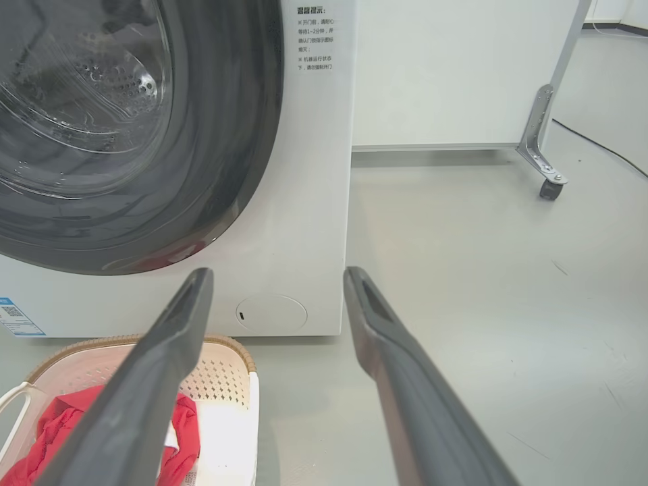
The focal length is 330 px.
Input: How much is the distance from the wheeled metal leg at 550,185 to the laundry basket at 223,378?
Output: 906 mm
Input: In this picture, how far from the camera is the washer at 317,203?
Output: 385 mm
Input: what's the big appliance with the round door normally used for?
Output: It's used for washing clothes and other laundry.
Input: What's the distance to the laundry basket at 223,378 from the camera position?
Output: 435 mm
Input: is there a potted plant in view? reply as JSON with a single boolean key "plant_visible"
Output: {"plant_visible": false}
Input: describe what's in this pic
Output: Two gray gripper fingers point toward a white front-loading washing machine, with a basket holding red fabric at the lower left and a white panel on a wheeled metal leg at the upper right.
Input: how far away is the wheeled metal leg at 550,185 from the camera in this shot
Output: 898 mm
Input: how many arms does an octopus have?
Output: An octopus has eight arms.
